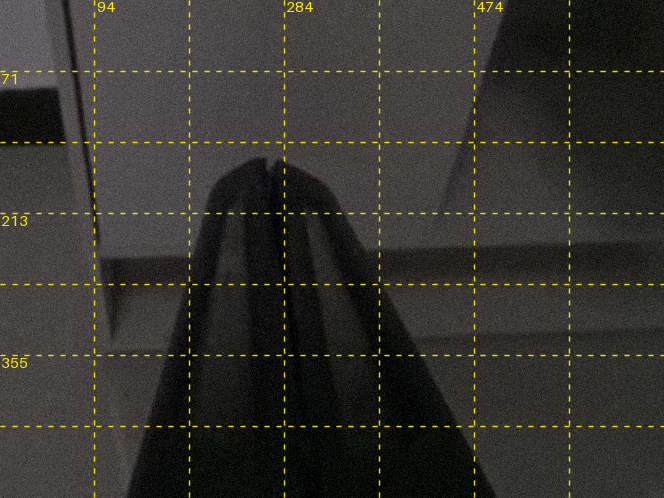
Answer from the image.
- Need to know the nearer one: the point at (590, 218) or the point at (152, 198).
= point at (152, 198)
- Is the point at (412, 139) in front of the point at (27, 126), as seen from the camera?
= Yes.
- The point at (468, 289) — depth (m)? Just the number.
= 0.607
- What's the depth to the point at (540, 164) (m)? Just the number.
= 0.537
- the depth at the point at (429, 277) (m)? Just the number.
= 0.602
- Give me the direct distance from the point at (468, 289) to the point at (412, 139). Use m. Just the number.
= 0.203
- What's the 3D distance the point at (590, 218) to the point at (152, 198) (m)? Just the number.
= 0.261
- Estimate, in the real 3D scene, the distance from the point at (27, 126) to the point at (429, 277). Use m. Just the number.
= 0.325
